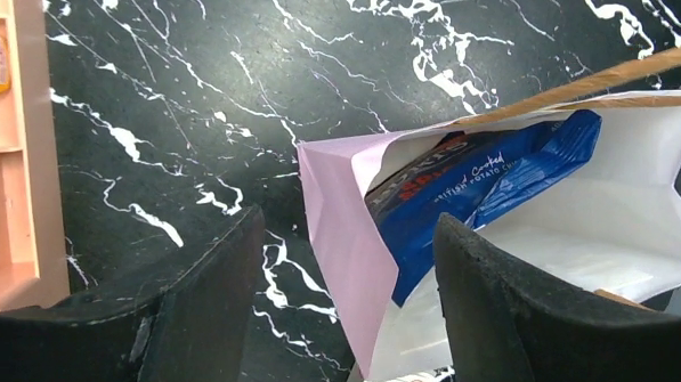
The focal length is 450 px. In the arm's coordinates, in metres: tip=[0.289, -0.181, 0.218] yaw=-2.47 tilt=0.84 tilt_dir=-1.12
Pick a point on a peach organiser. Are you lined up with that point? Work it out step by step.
Peach organiser: at (31, 267)
Spot straight below the gripper: (288, 171)
Gap right in the picture ≈ -0.171 m
Gap up in the picture ≈ -0.058 m
Picture right, in the arm's axes = (cos(yaw), sin(yaw)) = (cos(-2.47), sin(-2.47)) = (-0.783, -0.622)
Picture up, in the arm's axes = (-sin(yaw), cos(yaw)) = (0.622, -0.783)
Move = gap right × picture right + gap up × picture up = -0.171 × (-0.783, -0.622) + (-0.058) × (0.622, -0.783) = (0.098, 0.152) m
Goal = tip + move = (0.289, -0.181) + (0.098, 0.152) = (0.387, -0.029) m
Distance to move = √(0.098² + 0.152²) = 0.181 m
Lined up (within 0.02 m)? 0.181 ≥ 0.02, so no
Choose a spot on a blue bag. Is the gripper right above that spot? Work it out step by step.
Blue bag: at (475, 177)
Spot straight below the gripper: (288, 171)
Gap right in the picture ≈ 0.073 m
Gap up in the picture ≈ 0.008 m
Picture right, in the arm's axes = (cos(yaw), sin(yaw)) = (cos(-2.47), sin(-2.47)) = (-0.783, -0.622)
Picture up, in the arm's axes = (-sin(yaw), cos(yaw)) = (0.622, -0.783)
Move = gap right × picture right + gap up × picture up = 0.073 × (-0.783, -0.622) + 0.008 × (0.622, -0.783) = (-0.052, -0.052) m
Goal = tip + move = (0.289, -0.181) + (-0.052, -0.052) = (0.237, -0.233) m
Distance to move = √((-0.052)² + (-0.052)²) = 0.074 m
Lined up (within 0.02 m)? 0.074 ≥ 0.02, so no
